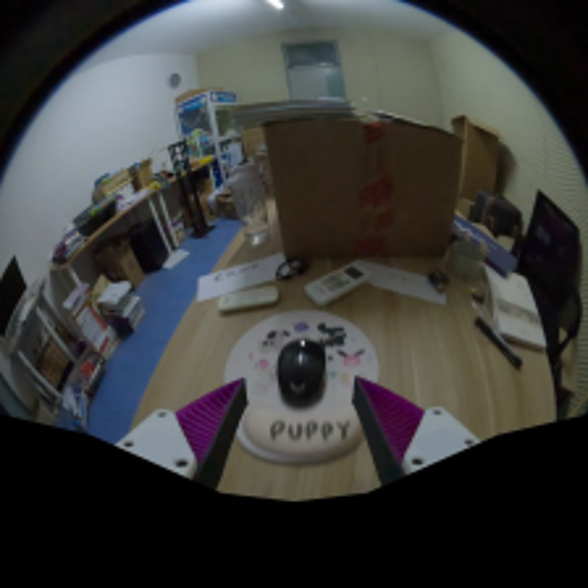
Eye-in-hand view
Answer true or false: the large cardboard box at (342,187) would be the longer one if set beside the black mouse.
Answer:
true
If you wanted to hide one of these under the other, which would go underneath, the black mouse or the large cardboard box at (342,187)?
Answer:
the black mouse
